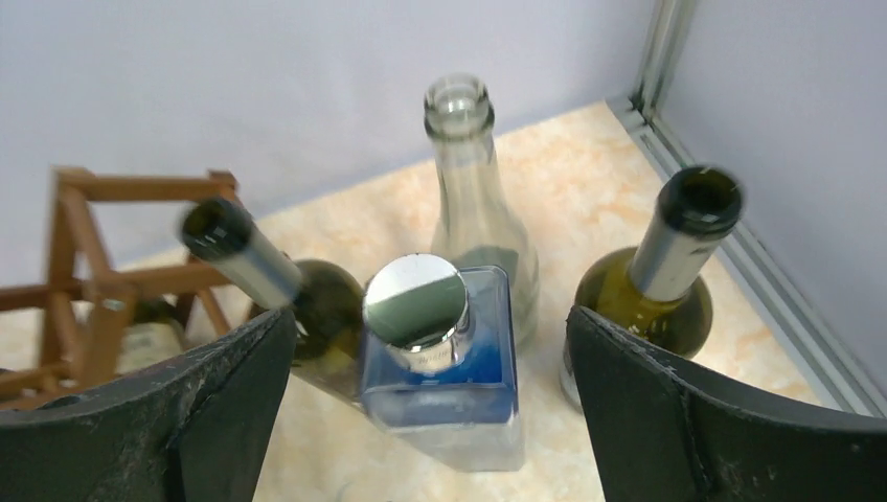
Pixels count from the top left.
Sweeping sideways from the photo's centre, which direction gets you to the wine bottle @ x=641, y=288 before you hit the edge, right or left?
Right.
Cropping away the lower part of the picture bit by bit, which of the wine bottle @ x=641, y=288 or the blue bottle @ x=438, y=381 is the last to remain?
The wine bottle.
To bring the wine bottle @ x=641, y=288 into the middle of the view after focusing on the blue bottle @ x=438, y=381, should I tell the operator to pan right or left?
Right.
